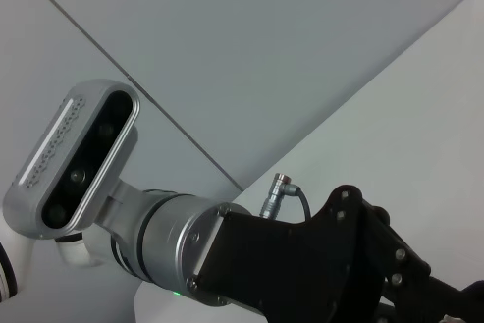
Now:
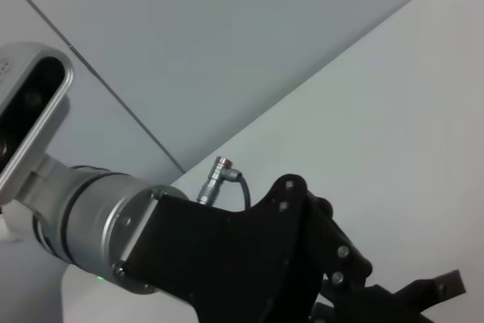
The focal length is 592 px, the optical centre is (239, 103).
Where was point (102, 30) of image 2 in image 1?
[156, 60]
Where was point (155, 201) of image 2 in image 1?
[221, 218]
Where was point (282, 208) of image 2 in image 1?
[339, 217]
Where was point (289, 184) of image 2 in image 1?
[344, 194]
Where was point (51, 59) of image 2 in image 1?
[120, 93]
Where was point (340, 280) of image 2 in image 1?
[399, 281]
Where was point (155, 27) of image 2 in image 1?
[205, 54]
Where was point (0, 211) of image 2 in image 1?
[81, 236]
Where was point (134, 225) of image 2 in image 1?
[204, 241]
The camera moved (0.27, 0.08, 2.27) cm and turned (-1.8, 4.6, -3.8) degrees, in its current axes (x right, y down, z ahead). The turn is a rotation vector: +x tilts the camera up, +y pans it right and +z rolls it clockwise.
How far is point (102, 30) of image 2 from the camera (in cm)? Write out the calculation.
In image 1: (156, 60)
Lens distortion: small
Without the rotation = (156, 60) rotated by (1.8, -4.6, 3.8) degrees = (110, 33)
Shift in x = 110 - 102 = 8 px, too small to triangulate
Depth by eye ≈ 67.7 cm
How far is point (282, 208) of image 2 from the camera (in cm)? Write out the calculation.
In image 1: (339, 217)
Lens distortion: small
Without the rotation = (339, 217) rotated by (1.8, -4.6, 3.8) degrees = (283, 202)
Shift in y = 202 - 208 = -6 px, too small to triangulate
Depth by eye ≈ 25.0 cm
